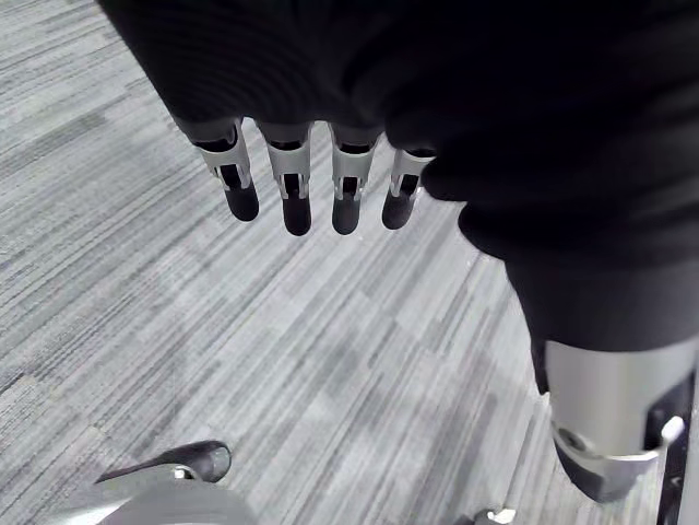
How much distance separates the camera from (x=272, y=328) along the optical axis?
0.608 meters

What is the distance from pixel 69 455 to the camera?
447mm

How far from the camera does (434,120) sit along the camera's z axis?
3.40 inches

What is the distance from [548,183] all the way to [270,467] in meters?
0.591

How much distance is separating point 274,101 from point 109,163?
0.685 meters

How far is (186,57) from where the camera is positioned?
70 millimetres

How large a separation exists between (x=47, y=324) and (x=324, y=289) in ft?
1.422

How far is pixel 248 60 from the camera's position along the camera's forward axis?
0.230 feet

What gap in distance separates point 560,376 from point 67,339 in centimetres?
62.4

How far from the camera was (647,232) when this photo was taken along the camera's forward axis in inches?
3.23

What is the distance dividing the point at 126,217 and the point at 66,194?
94 millimetres

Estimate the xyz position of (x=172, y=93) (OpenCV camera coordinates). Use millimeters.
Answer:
(-44, -43, 79)

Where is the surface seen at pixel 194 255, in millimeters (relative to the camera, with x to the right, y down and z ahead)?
(-293, -32, 598)

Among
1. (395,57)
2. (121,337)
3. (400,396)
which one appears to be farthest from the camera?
(400,396)

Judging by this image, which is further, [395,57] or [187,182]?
[187,182]

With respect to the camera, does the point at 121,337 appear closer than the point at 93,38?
Yes

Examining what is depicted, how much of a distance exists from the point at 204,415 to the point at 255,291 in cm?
21.7

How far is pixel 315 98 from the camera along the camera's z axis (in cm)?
7.9

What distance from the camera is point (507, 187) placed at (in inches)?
3.47

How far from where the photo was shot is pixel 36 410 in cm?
44.9

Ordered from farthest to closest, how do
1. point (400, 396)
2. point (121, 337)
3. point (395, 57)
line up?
point (400, 396) > point (121, 337) > point (395, 57)

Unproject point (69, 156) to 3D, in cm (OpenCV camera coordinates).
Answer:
(-49.7, -20.1, 57.2)
